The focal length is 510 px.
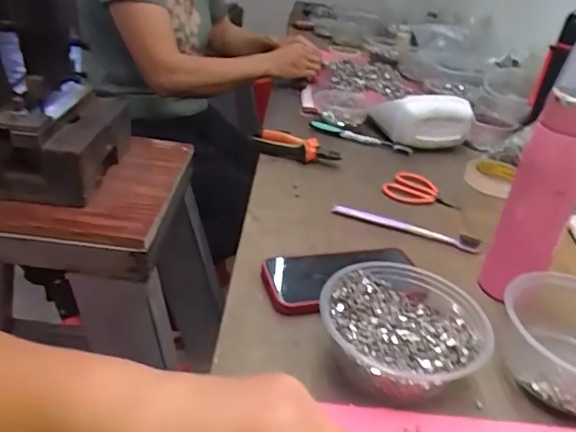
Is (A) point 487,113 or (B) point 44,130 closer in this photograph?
(B) point 44,130

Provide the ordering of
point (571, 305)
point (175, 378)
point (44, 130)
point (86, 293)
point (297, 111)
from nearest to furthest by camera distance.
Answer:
point (175, 378), point (571, 305), point (44, 130), point (86, 293), point (297, 111)

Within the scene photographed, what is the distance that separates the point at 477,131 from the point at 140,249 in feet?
2.258

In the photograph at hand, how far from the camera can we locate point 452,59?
4.424ft

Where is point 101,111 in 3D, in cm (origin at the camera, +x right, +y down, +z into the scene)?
(-26.8, -15.0, 73.2)

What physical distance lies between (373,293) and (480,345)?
9.5 cm

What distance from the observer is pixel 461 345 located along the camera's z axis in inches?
15.79

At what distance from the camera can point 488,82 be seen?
1043 millimetres

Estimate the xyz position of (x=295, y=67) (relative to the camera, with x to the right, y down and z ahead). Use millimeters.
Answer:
(18, -322, 1098)

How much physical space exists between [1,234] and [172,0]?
63.3 centimetres

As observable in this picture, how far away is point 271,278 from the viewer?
0.514 metres

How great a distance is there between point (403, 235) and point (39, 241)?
45.0cm

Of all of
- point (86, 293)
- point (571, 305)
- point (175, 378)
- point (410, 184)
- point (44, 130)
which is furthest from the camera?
point (410, 184)

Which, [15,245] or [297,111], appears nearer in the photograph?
[15,245]

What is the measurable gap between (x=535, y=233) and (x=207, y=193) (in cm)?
69.7

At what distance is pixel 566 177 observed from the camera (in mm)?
476

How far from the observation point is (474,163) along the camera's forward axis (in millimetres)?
829

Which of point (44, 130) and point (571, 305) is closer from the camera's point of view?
point (571, 305)

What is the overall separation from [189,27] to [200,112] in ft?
0.644

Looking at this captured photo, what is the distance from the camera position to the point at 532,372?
0.437m

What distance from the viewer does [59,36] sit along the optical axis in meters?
0.597

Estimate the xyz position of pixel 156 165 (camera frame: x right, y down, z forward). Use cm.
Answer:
(-20.6, -7.9, 79.9)

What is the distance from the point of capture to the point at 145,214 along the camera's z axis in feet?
2.190
